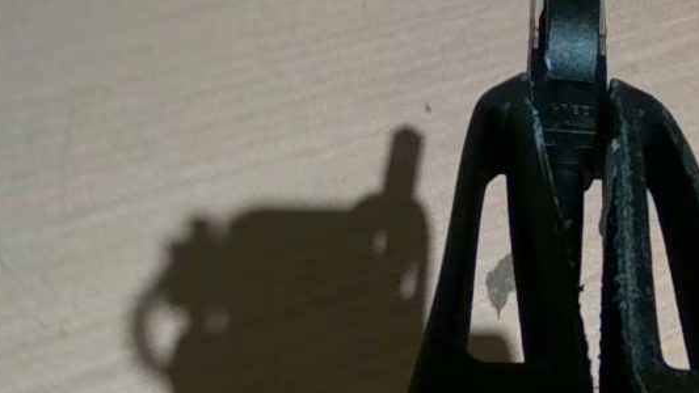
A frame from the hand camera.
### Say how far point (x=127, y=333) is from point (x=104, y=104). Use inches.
3.6 inches

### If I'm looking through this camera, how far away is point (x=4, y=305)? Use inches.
12.6 inches

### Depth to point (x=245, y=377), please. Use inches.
12.2 inches

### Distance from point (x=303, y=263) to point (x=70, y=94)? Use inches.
4.5 inches

